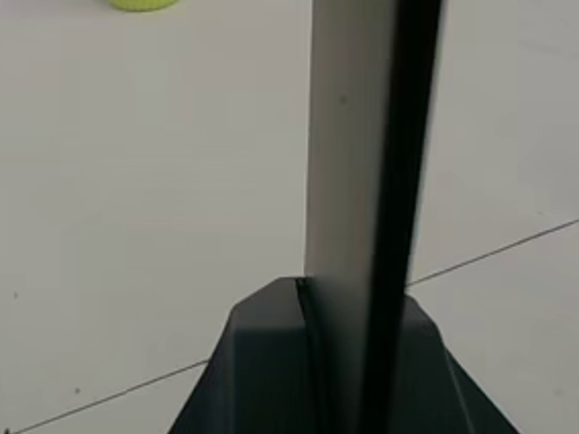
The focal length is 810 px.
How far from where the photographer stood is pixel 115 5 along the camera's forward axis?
39.7cm

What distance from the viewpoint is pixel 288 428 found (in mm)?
68

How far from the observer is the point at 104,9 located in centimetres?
39.8

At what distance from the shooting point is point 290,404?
0.070 metres

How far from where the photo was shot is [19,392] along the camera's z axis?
0.204 meters

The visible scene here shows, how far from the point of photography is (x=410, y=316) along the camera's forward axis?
0.268 ft

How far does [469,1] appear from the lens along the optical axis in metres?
0.382

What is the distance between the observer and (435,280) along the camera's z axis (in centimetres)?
23.1

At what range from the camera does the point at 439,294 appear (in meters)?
0.226
